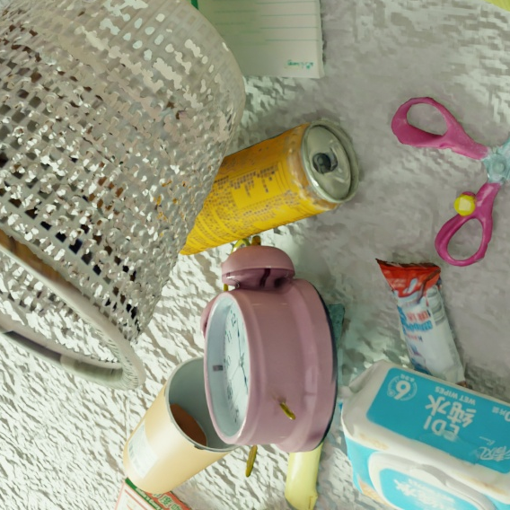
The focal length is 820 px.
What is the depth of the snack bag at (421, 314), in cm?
53.3
